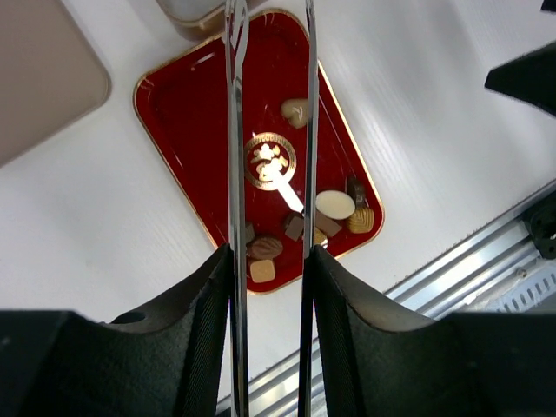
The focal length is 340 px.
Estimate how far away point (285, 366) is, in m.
0.399
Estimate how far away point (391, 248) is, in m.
0.379
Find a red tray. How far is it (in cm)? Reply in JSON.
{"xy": [180, 97], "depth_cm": 31.6}
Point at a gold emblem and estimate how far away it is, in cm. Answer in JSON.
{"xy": [269, 154], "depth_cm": 33.7}
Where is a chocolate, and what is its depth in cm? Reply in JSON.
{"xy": [265, 247], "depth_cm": 33.9}
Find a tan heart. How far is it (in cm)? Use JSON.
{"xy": [294, 108], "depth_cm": 32.0}
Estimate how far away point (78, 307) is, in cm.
35.4
